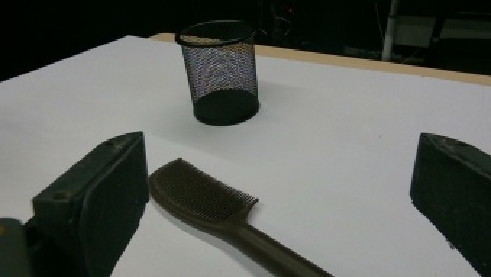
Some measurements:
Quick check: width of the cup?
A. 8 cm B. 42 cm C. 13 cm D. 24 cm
A
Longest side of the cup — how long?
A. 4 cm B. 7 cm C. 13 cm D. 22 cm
C
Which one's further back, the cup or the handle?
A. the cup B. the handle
A
